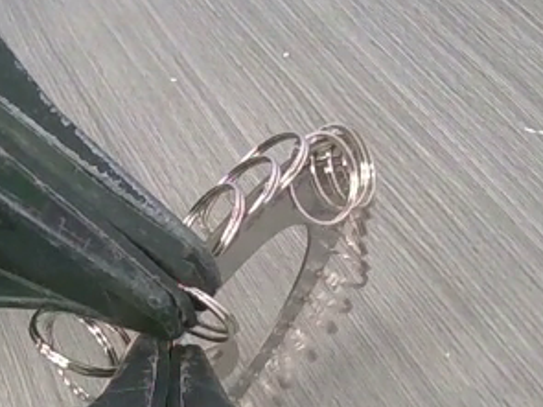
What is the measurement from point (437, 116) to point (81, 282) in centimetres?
33.4

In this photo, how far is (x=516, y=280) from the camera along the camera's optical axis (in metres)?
0.37

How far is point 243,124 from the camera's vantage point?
0.44 metres

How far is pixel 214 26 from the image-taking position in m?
0.49

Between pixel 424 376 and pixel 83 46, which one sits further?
pixel 83 46

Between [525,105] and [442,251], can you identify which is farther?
[525,105]

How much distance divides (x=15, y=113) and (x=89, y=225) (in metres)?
0.02

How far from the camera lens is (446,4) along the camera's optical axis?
19.02 inches

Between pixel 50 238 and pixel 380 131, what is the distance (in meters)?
0.33

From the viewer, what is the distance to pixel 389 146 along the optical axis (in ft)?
1.38

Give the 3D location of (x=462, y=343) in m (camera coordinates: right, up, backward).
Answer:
(0.090, -0.067, -0.351)

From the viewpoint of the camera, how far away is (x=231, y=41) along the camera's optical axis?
1.574 ft

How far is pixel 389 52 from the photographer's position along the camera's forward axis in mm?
463

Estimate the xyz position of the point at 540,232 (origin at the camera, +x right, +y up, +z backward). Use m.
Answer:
(0.135, -0.016, -0.383)

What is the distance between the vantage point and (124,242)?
0.424 feet

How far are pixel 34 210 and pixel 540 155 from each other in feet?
1.13

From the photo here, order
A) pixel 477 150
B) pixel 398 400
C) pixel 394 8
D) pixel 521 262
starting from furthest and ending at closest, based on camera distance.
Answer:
pixel 394 8
pixel 477 150
pixel 521 262
pixel 398 400

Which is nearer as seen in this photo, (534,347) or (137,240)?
(137,240)

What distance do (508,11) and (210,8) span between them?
0.617 feet

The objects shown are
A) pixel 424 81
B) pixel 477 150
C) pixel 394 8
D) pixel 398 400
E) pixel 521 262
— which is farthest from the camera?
pixel 394 8

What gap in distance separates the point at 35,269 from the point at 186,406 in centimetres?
5.0

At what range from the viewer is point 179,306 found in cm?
13.2

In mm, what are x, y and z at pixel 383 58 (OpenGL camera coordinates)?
(67, 88, -462)
